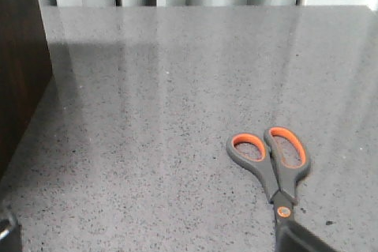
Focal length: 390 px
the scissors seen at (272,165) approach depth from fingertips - 24.4 centimetres
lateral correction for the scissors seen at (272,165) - right by 11.9 centimetres
